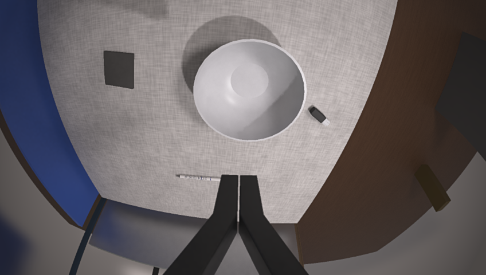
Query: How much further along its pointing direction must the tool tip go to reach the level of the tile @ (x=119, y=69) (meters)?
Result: 0.218 meters
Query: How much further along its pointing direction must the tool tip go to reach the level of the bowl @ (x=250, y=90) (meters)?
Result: 0.219 meters
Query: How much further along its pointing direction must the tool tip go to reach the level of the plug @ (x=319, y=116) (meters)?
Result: 0.210 meters
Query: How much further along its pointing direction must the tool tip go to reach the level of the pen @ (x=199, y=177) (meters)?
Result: 0.227 meters
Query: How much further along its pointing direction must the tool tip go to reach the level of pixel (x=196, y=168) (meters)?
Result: 0.233 meters
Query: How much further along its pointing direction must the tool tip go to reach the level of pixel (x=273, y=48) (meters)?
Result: 0.183 meters
